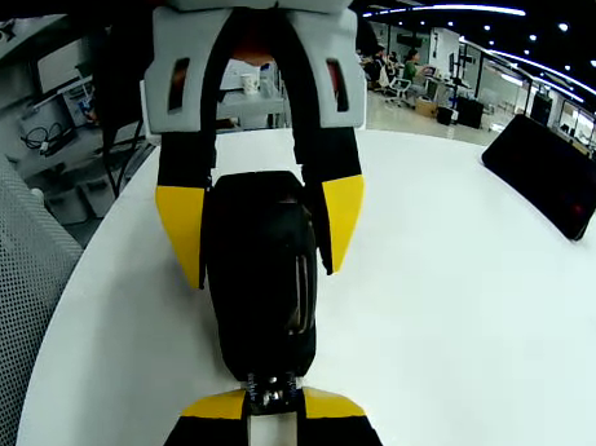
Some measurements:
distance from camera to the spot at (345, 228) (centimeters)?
12.9 cm.
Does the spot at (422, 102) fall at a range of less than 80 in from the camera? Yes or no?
No.
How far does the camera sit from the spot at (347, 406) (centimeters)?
8.1 cm.
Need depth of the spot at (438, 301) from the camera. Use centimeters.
17.1 cm.
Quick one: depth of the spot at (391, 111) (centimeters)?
341.3 cm.
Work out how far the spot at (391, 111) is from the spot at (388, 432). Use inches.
153.5 in.
